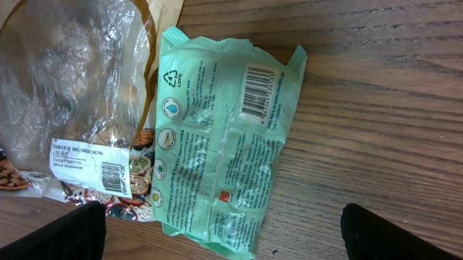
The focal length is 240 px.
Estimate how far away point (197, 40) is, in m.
0.132
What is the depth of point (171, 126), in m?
0.137
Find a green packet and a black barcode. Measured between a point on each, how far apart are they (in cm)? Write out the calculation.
Green packet: at (228, 90), depth ≈ 11.9 cm
Black barcode: at (113, 172), depth ≈ 14.9 cm
Gap across the image ≈ 8.8 cm
Depth gap = 14.9 − 11.9 = 3.0 cm
Straight-line distance = √(gap across the image² + depth gap²) = √(8.8² + 3.0²) = 9.3 cm
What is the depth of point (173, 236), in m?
0.188
